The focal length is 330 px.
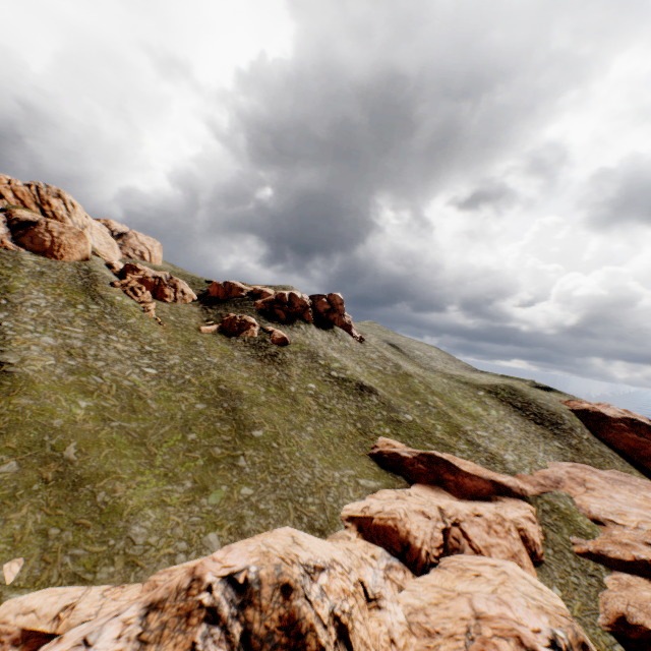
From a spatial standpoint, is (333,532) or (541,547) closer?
(333,532)

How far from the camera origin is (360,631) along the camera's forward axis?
644 inches

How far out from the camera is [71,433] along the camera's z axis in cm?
2509

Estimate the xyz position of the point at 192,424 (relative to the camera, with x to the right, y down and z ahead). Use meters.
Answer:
(-12.95, 9.68, 31.77)

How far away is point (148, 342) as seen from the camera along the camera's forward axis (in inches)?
1663

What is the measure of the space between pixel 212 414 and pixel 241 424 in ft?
11.1

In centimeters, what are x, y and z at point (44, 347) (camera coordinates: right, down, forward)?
(-2762, 215, 3197)

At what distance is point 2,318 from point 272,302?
122 feet

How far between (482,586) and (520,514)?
1523cm

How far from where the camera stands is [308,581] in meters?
15.8

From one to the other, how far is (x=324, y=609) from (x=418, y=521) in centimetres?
1357

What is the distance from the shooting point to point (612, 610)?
25453 millimetres

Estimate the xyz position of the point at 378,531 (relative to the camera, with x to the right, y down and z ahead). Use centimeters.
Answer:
(411, 1586, 2506)

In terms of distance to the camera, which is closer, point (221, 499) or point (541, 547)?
point (221, 499)

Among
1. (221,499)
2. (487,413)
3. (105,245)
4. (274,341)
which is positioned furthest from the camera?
(105,245)

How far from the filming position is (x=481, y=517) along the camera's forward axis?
29078mm

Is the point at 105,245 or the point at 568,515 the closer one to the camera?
the point at 568,515

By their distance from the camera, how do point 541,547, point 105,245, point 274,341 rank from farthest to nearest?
1. point 105,245
2. point 274,341
3. point 541,547

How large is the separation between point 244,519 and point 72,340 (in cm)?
2732

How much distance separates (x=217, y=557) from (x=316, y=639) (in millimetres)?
5925

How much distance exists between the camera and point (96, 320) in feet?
132

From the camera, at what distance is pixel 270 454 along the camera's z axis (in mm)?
30969

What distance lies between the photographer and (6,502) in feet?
64.1
